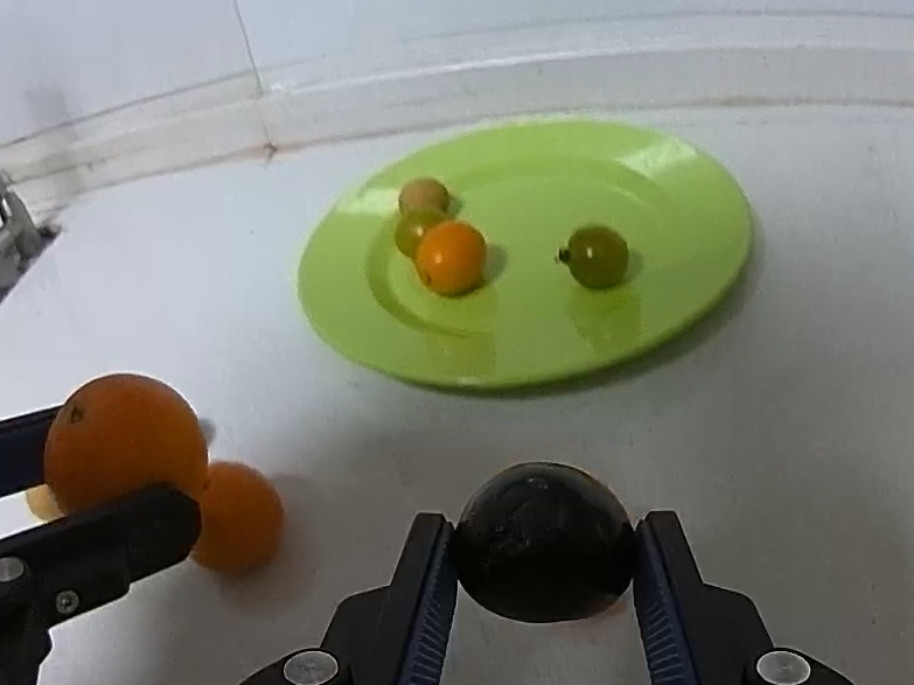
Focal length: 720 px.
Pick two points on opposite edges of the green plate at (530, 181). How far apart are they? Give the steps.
Real size ~ 21.3 cm
Edge pixels: (300, 296), (749, 212)
Size in the image = sqrt((749 - 300)**2 + (296 - 212)**2) = 457 px
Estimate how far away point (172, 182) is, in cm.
50.2
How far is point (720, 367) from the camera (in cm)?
28.0
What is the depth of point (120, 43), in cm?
46.0
